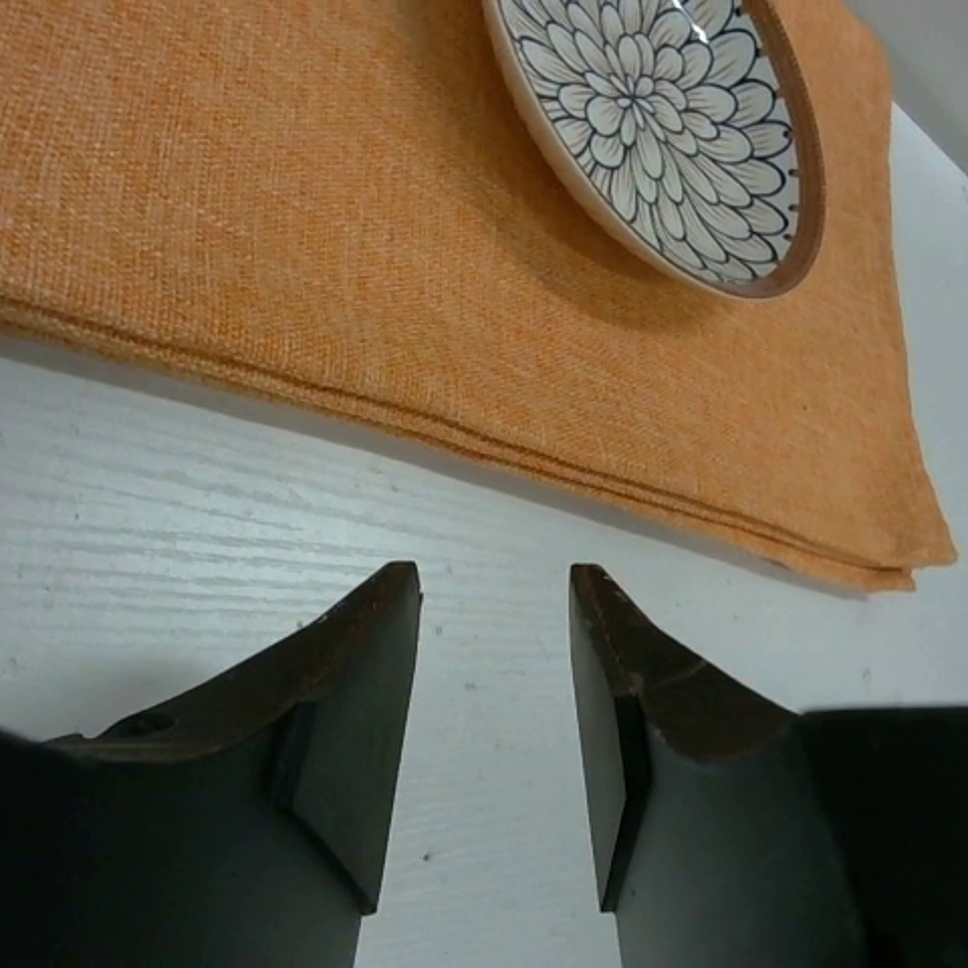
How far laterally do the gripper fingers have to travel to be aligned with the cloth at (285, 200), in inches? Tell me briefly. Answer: To be in line with the cloth at (285, 200), the fingertips should slide 2.5 inches left.
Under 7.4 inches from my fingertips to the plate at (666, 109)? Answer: no
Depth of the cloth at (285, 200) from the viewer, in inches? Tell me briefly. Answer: The depth of the cloth at (285, 200) is 8.5 inches.
